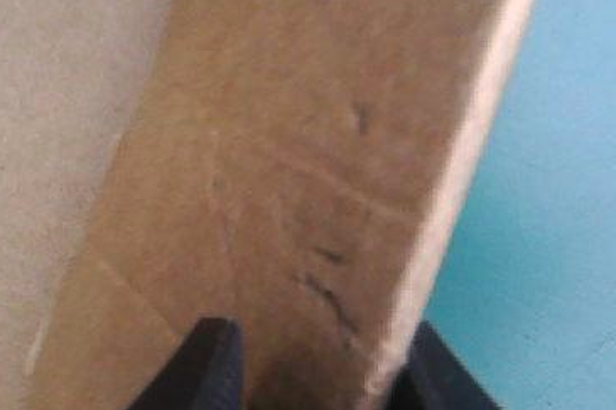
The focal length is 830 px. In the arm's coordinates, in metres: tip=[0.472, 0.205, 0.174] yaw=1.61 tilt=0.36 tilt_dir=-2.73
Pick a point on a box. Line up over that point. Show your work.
Box: pixel (105, 93)
Going straight down, the gripper lands at: (312, 379)
Gap right in the image ≈ -0.062 m
Gap up in the image ≈ 0.045 m
Image right, in the arm's axes = (cos(yaw), sin(yaw)) = (cos(1.61), sin(1.61)) = (-0.039, 0.999)
Image up, in the arm's axes = (-sin(yaw), cos(yaw)) = (-0.999, -0.039)
Move = gap right · image right + gap up · image up = -0.062 · (-0.039, 0.999) + 0.045 · (-0.999, -0.039) = (-0.043, -0.064) m
Target = tip + move = (0.472, 0.205) + (-0.043, -0.064) = (0.429, 0.141) m
Distance to move = √((-0.043)² + (-0.064)²) = 0.077 m
Lined up before the move (within 0.02 m)? 0.077 ≥ 0.02, so no
